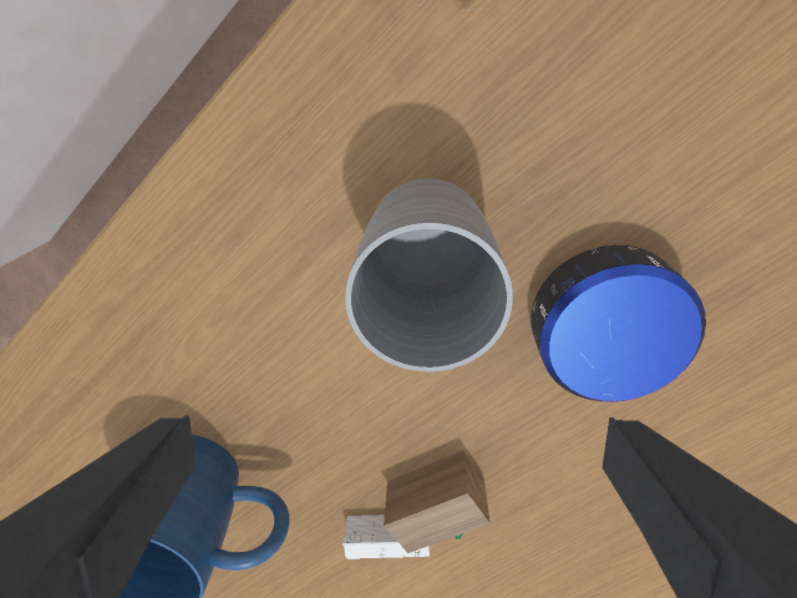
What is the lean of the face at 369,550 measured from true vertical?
89°
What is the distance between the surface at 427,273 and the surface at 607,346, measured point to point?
10 centimetres
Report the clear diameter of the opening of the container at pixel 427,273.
6 centimetres
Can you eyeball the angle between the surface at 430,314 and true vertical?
2°
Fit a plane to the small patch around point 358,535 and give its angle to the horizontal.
90°
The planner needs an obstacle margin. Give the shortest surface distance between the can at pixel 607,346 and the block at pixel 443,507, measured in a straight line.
9 centimetres
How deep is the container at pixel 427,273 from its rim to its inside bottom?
8 centimetres
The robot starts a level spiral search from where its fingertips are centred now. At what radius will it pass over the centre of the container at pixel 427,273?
3 centimetres
